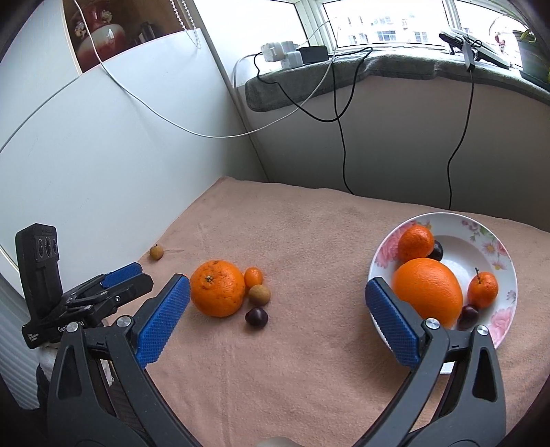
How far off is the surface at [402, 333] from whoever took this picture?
63 millimetres or so.
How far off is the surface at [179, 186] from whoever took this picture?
428 millimetres or so.
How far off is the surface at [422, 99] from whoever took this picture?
254 millimetres or so.
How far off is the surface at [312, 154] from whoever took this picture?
479 millimetres or so.
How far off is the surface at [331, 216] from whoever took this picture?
304 millimetres or so.
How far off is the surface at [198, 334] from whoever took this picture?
229 millimetres or so.
